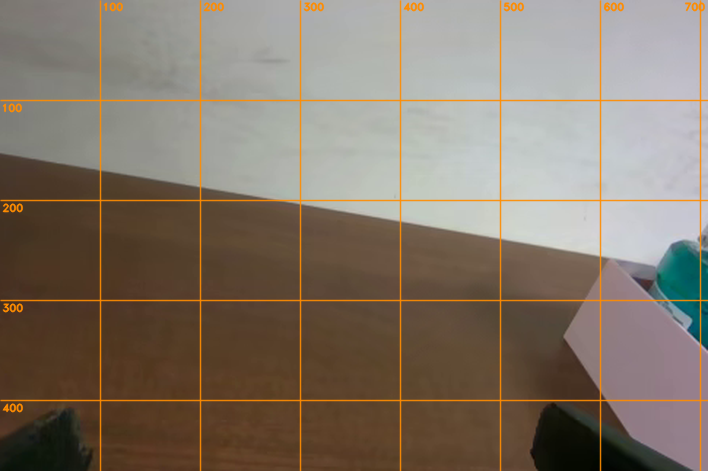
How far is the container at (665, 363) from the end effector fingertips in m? Measured from the fingertips, the container at (665, 363) is 0.369 m away.
